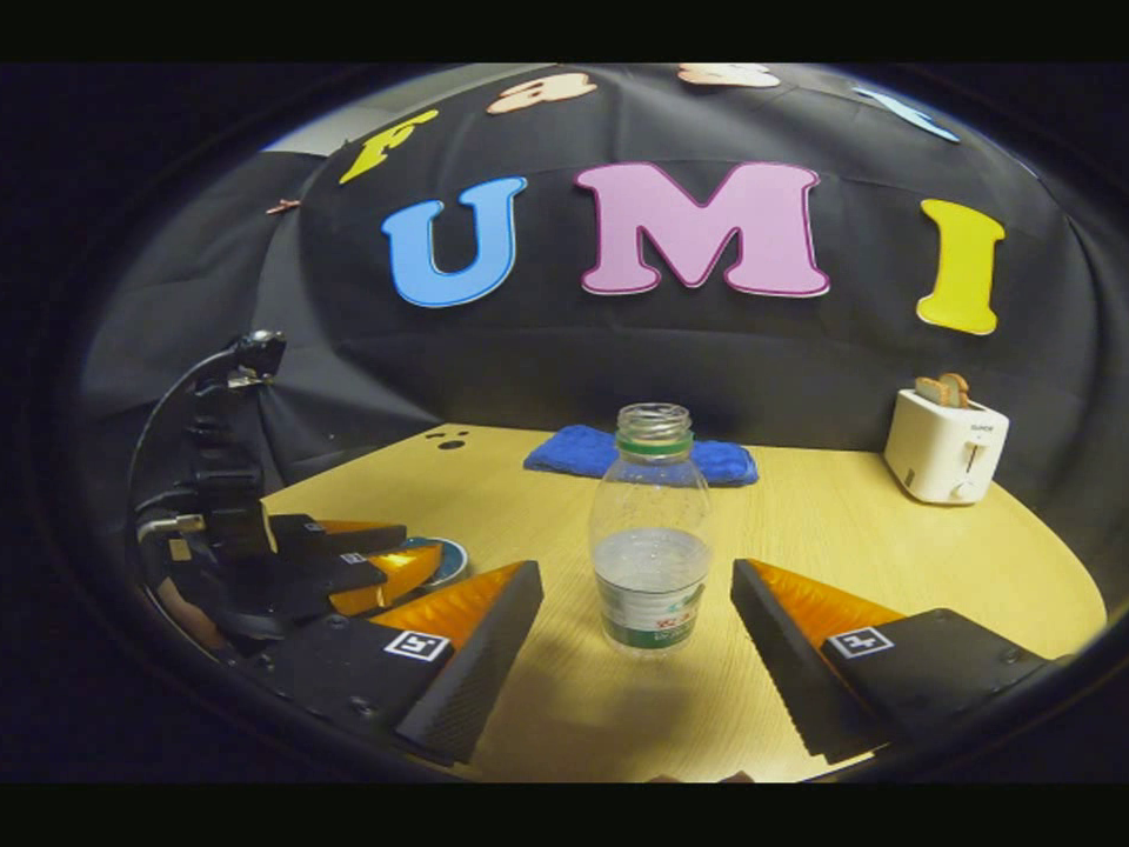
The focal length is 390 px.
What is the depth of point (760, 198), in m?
0.439
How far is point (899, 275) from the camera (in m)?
0.432
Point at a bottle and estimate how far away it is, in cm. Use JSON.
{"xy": [650, 554], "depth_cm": 17.5}
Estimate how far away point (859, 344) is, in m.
0.512
